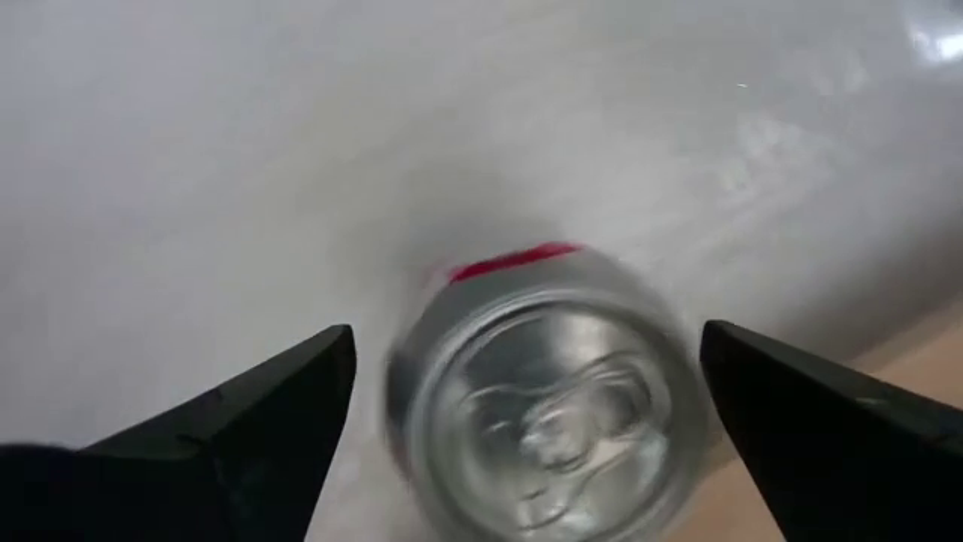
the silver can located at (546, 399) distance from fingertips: 23 millimeters.
